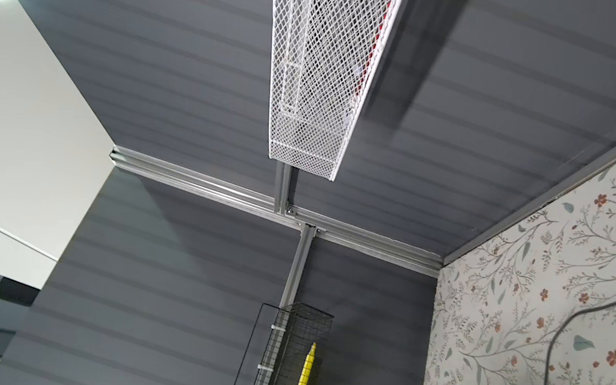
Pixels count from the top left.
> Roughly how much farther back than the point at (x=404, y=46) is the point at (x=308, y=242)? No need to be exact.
approximately 48 cm
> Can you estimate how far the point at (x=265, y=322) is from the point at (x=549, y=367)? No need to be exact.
approximately 61 cm
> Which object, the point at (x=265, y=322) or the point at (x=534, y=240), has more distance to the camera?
the point at (x=265, y=322)
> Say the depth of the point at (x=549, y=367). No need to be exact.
approximately 44 cm
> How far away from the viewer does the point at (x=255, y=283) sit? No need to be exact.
approximately 91 cm
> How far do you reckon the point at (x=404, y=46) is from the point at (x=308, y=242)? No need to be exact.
approximately 58 cm
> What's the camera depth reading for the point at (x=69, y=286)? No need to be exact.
approximately 86 cm
